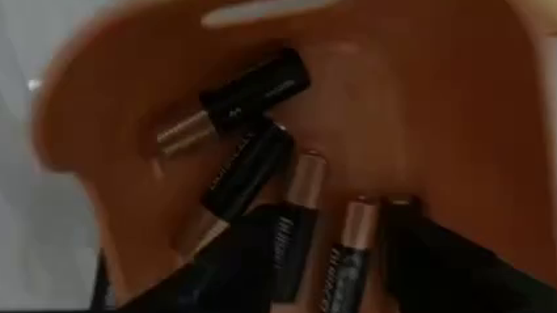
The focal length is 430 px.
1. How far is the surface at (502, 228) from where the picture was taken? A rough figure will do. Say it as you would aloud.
four inches
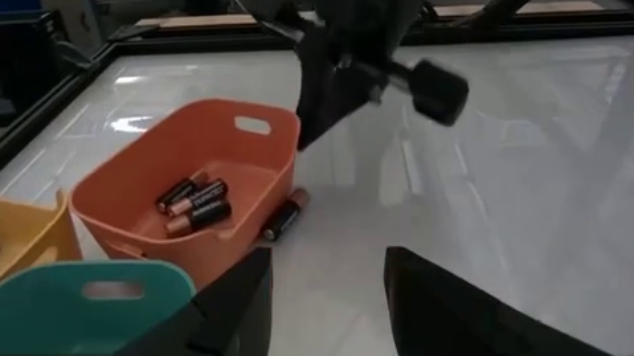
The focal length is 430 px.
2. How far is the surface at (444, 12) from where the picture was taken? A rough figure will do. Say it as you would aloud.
twenty-five inches
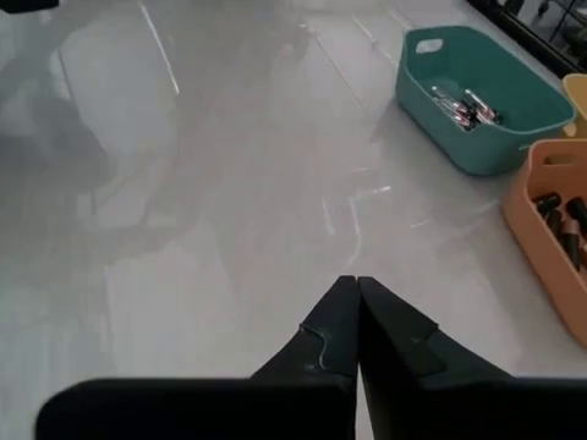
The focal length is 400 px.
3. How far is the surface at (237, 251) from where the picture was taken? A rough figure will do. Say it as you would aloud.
eleven inches
